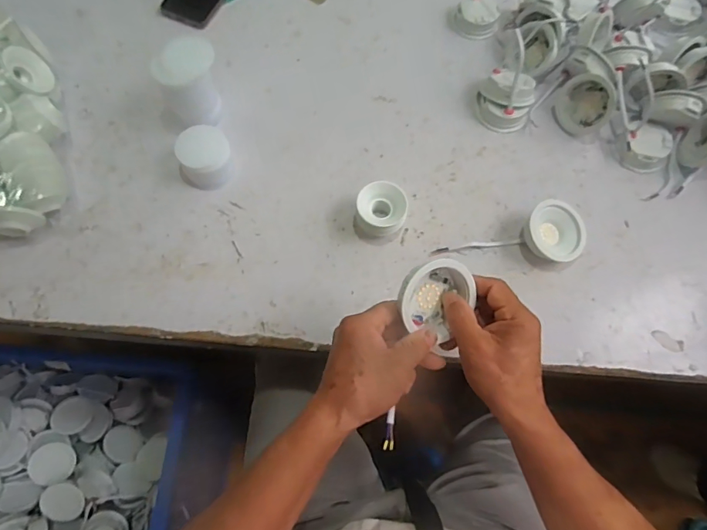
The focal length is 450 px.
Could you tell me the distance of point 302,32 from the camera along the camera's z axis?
63.6cm

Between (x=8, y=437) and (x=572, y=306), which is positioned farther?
(x=8, y=437)

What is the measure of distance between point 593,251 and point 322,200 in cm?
32.9

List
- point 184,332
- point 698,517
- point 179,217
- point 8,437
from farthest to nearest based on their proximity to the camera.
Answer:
1. point 698,517
2. point 8,437
3. point 179,217
4. point 184,332

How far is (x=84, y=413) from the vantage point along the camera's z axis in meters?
0.885

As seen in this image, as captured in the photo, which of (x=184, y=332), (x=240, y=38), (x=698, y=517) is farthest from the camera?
(x=698, y=517)

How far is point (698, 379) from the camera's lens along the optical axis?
19.03 inches

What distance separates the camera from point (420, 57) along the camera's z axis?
0.631 m

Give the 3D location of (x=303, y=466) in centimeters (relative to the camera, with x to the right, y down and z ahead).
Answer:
(-3.6, 14.3, 32.3)

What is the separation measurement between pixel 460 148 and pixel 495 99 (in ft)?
0.261

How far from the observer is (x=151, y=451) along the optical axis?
0.903 meters

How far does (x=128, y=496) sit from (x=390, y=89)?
0.852 meters

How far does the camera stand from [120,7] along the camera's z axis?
647 mm

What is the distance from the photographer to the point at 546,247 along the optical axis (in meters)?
0.500

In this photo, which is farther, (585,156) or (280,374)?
(280,374)

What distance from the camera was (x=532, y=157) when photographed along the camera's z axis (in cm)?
57.8

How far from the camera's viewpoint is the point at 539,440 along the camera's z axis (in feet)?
1.155

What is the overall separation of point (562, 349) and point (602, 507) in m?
0.182

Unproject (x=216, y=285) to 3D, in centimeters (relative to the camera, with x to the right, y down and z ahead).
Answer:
(-15.7, 2.2, 51.1)

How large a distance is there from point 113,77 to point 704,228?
2.599 ft

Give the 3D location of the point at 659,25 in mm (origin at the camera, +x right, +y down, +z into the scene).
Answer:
(461, -363, 663)

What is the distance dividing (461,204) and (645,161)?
0.790 ft
